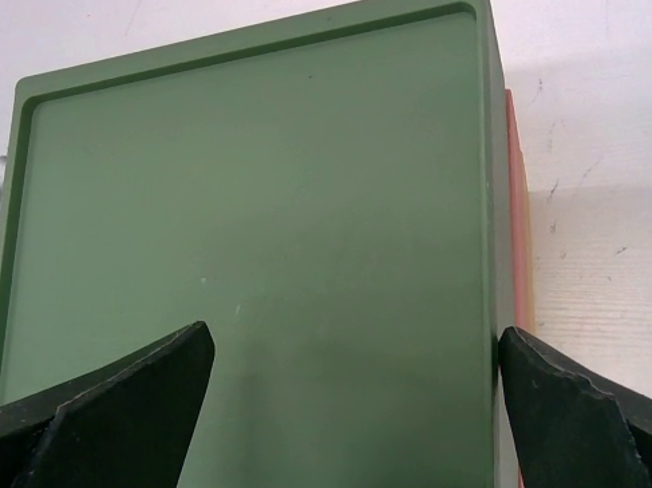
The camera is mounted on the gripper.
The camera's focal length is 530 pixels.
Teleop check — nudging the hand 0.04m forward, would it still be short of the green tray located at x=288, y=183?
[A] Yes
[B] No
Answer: [A] Yes
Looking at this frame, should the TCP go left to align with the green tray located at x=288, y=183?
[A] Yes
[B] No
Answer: [A] Yes
